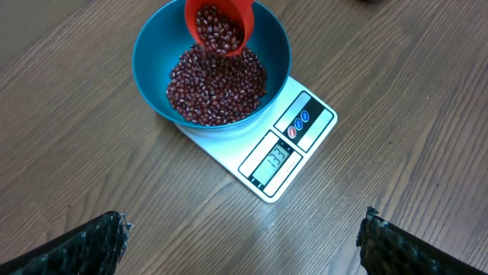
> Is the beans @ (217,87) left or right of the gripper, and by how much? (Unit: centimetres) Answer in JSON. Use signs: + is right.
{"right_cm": -3.3}
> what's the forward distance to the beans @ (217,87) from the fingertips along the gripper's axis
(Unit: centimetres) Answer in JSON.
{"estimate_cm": 22.6}
